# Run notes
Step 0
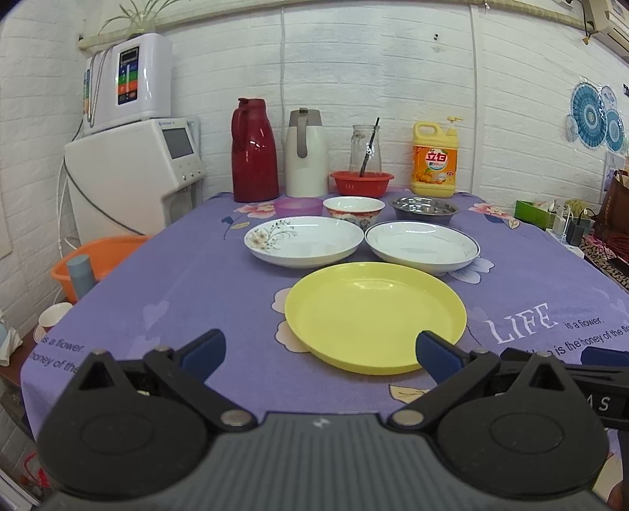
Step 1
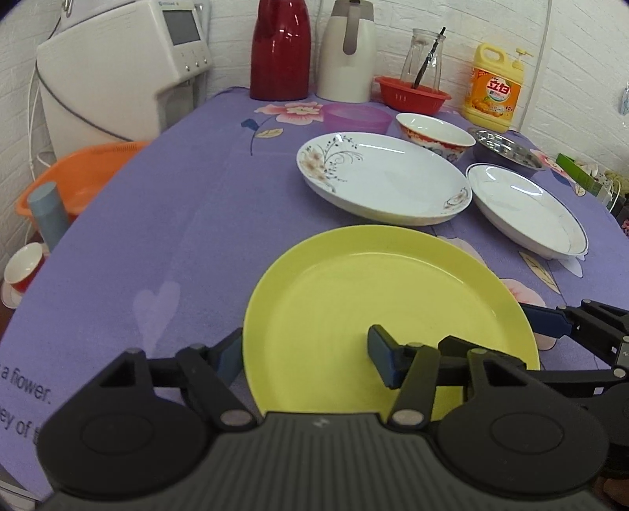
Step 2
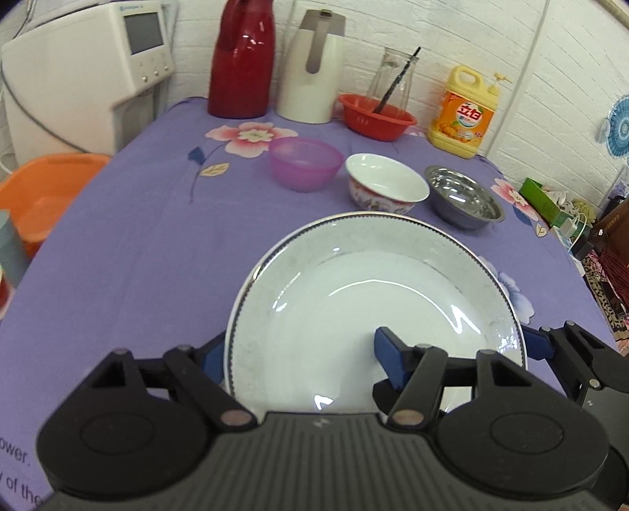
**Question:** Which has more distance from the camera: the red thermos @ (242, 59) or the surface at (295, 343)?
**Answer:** The red thermos @ (242, 59).

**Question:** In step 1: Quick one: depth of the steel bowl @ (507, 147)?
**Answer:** 0.40 m.

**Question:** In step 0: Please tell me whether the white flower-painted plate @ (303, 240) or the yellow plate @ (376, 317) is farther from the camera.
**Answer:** The white flower-painted plate.

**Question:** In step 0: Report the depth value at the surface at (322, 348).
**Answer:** 0.25 m.

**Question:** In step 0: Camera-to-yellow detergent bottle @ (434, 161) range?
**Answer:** 0.80 m.

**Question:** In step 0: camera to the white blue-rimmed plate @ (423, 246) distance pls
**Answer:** 0.45 m.

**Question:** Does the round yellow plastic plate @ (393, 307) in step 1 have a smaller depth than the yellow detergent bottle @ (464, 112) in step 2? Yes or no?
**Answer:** Yes.

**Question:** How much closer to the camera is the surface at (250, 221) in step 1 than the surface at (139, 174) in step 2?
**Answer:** 0.09 m.

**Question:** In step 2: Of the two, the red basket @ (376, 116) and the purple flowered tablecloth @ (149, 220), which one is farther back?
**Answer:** The red basket.

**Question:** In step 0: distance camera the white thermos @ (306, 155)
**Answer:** 0.73 m.

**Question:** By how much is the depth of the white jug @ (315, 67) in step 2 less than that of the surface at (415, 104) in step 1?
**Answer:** 0.09 m.

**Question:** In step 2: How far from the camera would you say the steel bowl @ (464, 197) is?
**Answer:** 0.43 m.

